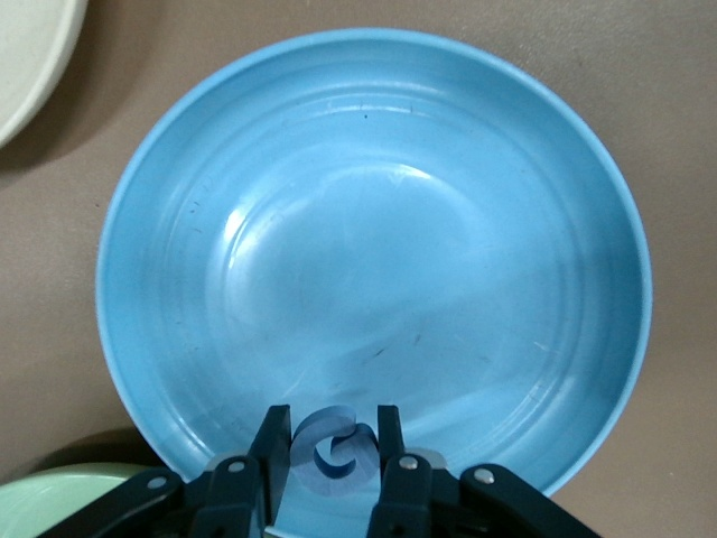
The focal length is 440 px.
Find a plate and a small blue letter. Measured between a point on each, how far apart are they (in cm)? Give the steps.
Plate: pixel (370, 224), depth ≈ 16.8 cm
Small blue letter: pixel (318, 451), depth ≈ 15.5 cm
Gap across the image ≈ 8.4 cm
Depth gap = 16.8 − 15.5 = 1.3 cm
Total distance = √(gap across the image² + depth gap²) = √(8.4² + 1.3²) = 8.5 cm
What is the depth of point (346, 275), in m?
0.173
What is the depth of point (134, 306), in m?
0.167
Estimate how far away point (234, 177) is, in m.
0.164
